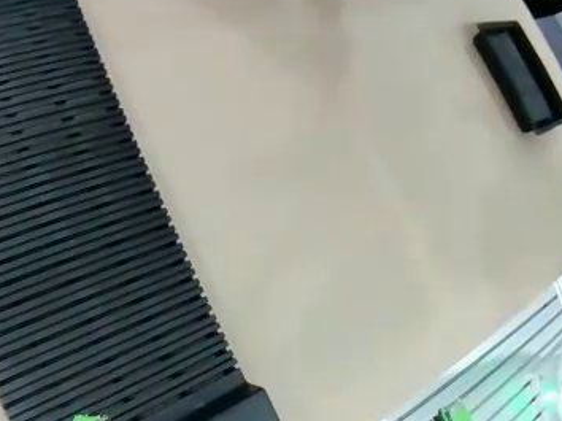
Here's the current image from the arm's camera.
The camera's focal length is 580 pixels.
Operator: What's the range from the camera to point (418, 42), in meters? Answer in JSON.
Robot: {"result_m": 0.75}
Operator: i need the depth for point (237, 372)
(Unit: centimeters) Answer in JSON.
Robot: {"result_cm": 43}
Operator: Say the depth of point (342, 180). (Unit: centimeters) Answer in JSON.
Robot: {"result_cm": 59}
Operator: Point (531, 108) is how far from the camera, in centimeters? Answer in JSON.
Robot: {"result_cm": 83}
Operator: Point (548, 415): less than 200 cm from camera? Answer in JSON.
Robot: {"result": true}
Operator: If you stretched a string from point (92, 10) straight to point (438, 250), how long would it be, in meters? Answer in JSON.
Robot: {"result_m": 0.44}
